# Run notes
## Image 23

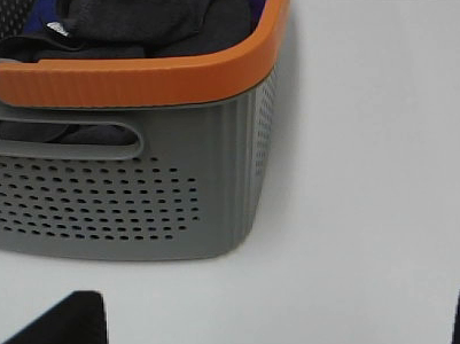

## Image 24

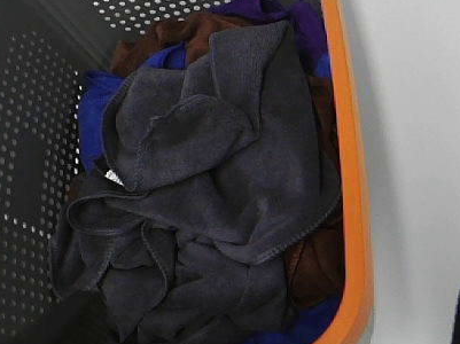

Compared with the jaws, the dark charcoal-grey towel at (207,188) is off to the left.
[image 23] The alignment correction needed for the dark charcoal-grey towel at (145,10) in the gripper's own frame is 99 mm to the left and 39 mm up.
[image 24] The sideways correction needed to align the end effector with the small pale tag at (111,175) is 121 mm to the left.
